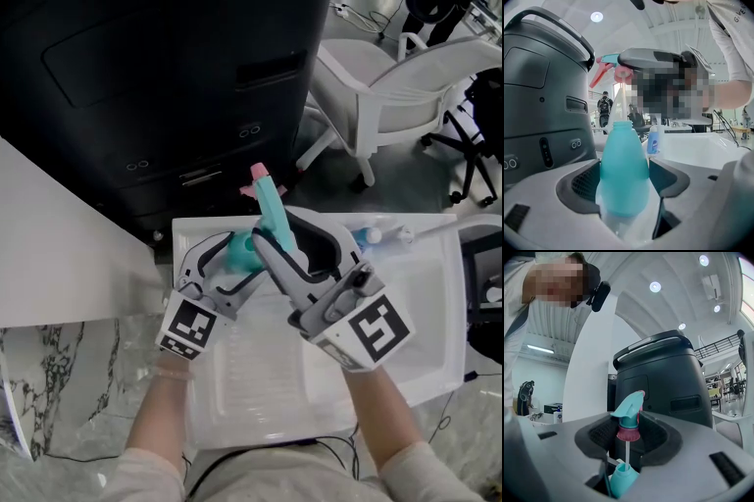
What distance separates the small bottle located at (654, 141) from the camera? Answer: It's roughly 28.8 centimetres from the lens.
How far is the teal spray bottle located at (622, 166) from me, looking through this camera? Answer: 7.1 centimetres.
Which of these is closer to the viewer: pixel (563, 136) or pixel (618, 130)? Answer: Pixel (618, 130) is closest.
